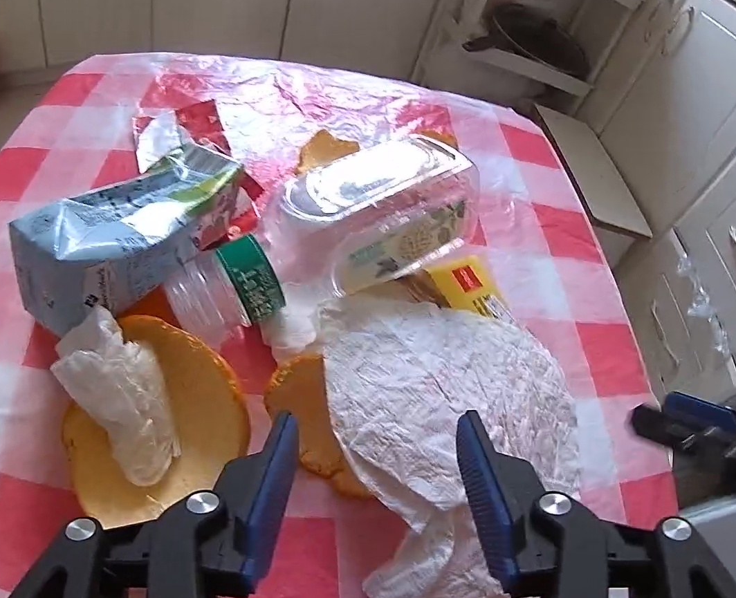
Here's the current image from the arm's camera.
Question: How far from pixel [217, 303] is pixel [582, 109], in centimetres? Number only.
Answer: 107.6

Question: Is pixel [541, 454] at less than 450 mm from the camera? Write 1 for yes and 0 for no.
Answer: 1

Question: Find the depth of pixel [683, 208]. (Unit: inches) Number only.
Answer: 24.6

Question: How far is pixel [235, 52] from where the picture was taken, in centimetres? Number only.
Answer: 98.4

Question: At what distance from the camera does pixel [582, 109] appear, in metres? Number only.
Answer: 0.913

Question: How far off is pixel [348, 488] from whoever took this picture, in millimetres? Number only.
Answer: 172

